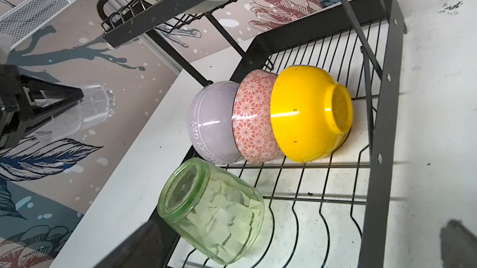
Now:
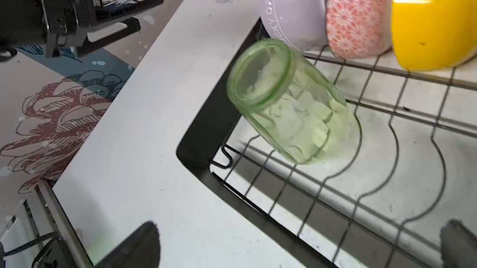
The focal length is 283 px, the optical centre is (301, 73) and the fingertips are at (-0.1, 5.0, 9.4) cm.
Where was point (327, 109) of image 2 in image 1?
[244, 208]
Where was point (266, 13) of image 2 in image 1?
[195, 138]
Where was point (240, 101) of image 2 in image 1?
[167, 214]
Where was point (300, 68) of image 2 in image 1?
[215, 176]
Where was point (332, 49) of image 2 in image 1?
[245, 157]
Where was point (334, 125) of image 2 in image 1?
[254, 221]
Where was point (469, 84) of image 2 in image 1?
[340, 164]
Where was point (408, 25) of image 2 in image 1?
[284, 131]
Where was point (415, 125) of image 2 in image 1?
[309, 204]
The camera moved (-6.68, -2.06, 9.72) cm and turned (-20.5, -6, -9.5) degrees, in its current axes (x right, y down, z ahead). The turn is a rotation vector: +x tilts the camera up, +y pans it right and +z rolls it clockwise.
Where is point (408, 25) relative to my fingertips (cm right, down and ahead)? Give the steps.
Match in image 1: (284, 131)
Lens distortion: small
With the camera's turn undone = (284, 131) rotated by (20.5, 6, 9.5) degrees = (313, 28)
Shift in x = 313 - 408 = -95 px
Pixels from centre = 313 - 301 = 12 px
Depth = (focal length × move right - pixels from centre × move ahead) / shift = (283 × (-6.68) - 12 × 9.72) / (-95) = (-1890.44 - 116.64) / (-95) = -2007.08 / (-95) = 21.1 cm
Right of the camera ≈ 8.1 cm
Down from the camera ≈ -3.3 cm
Offset = (right, down, depth) - fingertips = (8.1, -3.3, 21.1) - (-0.1, 5.0, 9.4) = (8.2, -8.3, 11.7) cm
Between the fingers? no
